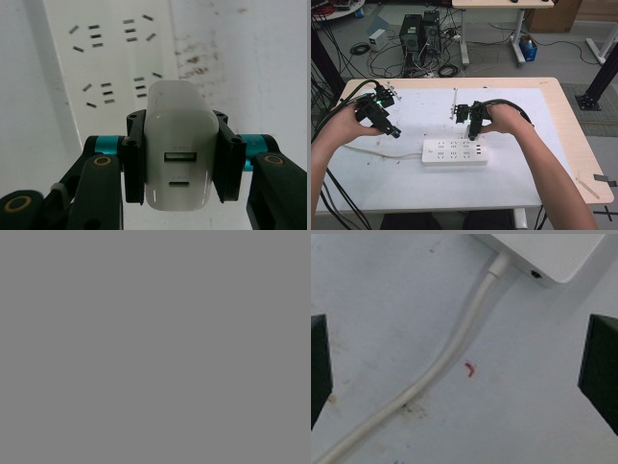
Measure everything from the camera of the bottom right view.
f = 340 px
Input: camera to the point at x=363, y=384 distance pls
(Unit: millimetres) Number only.
Output: 257
Input: What's the straight distance from the point at x=363, y=384 over to the point at x=598, y=419 (millimetres)? Number only.
Output: 180
Input: How far is the point at x=473, y=311 from where the picture was taken (millimetres)? Number only.
Output: 248
Input: How far is the point at x=482, y=393 from me, looking through this camera (millimetres)? Number only.
Output: 265
Input: In the actual world, the point at x=525, y=400 is how far from the point at x=482, y=393 (millimetres)? Number only.
Output: 34
Input: Please determine how far apart the point at x=475, y=286 and the point at x=452, y=290 are. (Unit: millimetres) Number only.
Output: 18
Input: Estimate how far from the lens the point at x=475, y=286 is. (Unit: millimetres) Number only.
Output: 257
